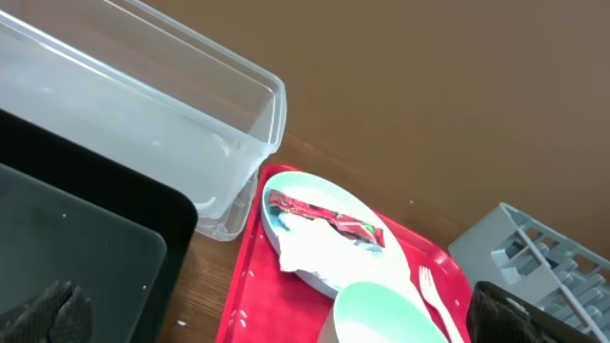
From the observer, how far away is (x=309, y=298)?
0.354 meters

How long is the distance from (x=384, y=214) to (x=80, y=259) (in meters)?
0.414

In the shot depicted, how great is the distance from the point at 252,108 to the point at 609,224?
26.51 inches

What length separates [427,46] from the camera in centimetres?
57.0

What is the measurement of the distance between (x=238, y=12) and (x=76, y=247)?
397 mm

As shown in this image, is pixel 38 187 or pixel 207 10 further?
pixel 207 10

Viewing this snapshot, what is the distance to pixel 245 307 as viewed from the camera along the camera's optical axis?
1.005 ft

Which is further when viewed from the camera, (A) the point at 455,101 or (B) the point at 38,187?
(A) the point at 455,101

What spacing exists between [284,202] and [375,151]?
0.277 meters

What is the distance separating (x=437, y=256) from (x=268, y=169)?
0.259 metres

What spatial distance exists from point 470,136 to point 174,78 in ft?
1.503

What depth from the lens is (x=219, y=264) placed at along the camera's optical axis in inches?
12.96

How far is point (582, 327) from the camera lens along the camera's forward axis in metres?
0.403

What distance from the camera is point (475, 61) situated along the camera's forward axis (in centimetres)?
58.1

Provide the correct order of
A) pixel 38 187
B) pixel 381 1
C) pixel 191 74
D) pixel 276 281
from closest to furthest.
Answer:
pixel 38 187, pixel 276 281, pixel 191 74, pixel 381 1

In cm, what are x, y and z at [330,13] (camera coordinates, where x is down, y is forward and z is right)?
(-21.9, 54.6, 3.5)

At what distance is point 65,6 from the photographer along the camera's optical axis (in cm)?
40.5

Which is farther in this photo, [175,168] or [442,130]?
[442,130]

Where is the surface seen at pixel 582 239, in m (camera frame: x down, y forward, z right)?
(0.122, 0.743, 0.500)

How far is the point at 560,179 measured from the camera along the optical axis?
0.680 m

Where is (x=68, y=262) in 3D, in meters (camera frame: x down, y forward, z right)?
(0.060, 0.253, -0.157)

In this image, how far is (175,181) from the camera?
1.072 feet

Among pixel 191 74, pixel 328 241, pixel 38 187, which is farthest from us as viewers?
pixel 191 74
